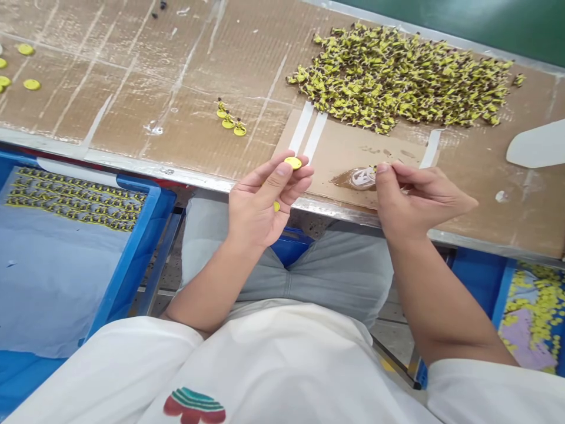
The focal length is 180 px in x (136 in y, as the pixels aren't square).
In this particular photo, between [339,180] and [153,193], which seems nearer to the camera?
[339,180]

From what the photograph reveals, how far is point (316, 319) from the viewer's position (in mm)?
298

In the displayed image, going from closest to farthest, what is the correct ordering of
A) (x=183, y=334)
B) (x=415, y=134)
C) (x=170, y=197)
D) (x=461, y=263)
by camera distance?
(x=183, y=334), (x=415, y=134), (x=170, y=197), (x=461, y=263)

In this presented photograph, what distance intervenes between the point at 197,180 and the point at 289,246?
16.41 inches

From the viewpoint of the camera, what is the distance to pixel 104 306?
1.036 feet

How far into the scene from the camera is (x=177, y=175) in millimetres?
245

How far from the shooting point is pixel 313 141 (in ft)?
0.906

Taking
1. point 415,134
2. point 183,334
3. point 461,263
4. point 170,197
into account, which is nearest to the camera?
point 183,334

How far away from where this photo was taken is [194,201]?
38.1cm

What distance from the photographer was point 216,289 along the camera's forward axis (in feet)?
0.735

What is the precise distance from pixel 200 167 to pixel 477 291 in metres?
0.746

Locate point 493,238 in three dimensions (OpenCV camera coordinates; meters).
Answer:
(0.328, 0.055, 0.326)

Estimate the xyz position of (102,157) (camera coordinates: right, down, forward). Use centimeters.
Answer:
(-24.6, -9.9, 22.6)

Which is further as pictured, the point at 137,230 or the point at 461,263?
the point at 461,263

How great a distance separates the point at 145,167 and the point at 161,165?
0.074ft

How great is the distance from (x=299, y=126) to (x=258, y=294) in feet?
1.287

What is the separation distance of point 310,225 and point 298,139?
792 millimetres

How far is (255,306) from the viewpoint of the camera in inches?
12.99

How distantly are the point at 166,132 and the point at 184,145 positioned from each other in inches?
1.38

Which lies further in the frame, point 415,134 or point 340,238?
point 340,238

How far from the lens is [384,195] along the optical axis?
8.87 inches

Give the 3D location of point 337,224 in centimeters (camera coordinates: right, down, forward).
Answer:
(14.1, 4.2, 49.7)

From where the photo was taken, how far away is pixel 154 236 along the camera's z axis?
1.401 feet
